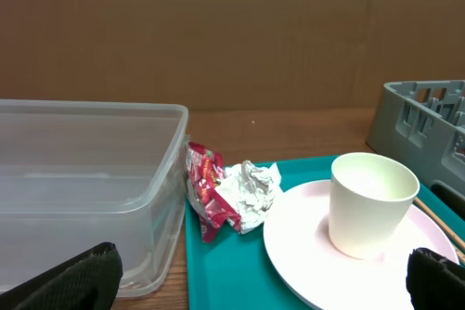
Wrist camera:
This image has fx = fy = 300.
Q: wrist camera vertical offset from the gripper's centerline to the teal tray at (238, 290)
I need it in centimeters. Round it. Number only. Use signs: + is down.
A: +15
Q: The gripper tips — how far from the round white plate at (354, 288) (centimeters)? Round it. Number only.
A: 21
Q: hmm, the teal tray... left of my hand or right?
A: left
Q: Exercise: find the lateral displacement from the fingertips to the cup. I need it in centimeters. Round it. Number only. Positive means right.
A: +11
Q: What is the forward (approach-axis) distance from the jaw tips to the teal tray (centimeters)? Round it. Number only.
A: 11
